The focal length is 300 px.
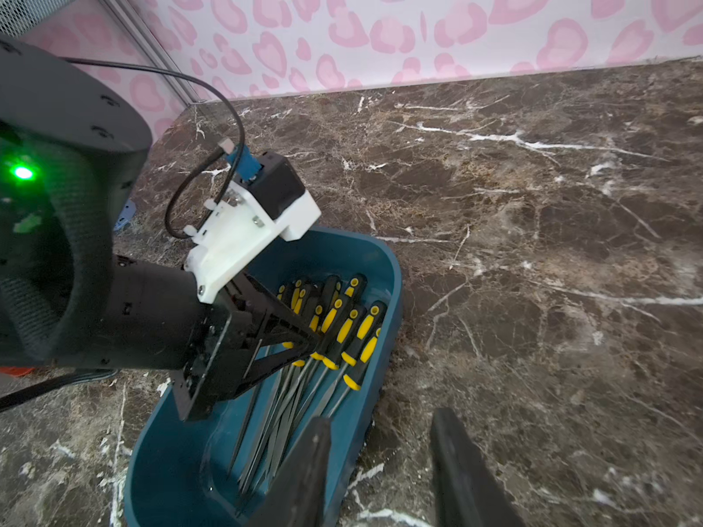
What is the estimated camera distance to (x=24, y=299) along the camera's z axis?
126mm

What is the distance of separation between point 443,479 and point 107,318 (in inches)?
6.22

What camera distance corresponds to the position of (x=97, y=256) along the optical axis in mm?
120

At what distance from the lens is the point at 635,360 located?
0.672 feet

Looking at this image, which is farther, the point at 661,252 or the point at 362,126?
the point at 362,126

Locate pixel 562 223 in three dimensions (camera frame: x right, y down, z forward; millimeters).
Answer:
(208, -37, 276)

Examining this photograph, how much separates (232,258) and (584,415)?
0.26m

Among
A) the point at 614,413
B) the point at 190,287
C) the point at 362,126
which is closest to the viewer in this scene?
the point at 190,287

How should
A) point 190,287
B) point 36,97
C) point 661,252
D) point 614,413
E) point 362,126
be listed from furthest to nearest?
point 362,126, point 661,252, point 614,413, point 190,287, point 36,97

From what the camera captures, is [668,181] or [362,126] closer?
[668,181]

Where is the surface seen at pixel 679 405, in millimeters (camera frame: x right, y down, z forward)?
(224, 90, 185)

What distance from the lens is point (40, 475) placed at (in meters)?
0.34

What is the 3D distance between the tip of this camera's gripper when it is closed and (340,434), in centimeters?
17.4

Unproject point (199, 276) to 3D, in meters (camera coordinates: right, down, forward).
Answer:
(-0.088, 0.007, 0.178)

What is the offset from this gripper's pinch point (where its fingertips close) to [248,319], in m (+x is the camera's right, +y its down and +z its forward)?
(-0.066, -0.021, 0.080)

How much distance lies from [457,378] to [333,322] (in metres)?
0.12

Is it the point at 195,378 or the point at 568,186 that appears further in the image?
the point at 568,186

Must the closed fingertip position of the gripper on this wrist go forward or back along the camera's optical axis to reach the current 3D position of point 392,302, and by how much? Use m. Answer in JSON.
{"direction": "forward", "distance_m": 0.127}

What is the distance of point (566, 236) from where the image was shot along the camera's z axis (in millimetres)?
268

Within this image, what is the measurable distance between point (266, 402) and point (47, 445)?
11.26 inches

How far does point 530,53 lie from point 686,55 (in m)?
0.17

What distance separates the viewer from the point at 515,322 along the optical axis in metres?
0.25

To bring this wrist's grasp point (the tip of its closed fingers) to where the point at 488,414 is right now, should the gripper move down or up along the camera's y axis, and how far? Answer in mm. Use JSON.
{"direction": "down", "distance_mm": 59}

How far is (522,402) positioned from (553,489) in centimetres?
5.2

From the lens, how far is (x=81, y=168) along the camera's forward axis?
106 millimetres

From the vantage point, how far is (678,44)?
342 mm

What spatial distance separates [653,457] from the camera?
0.18 metres
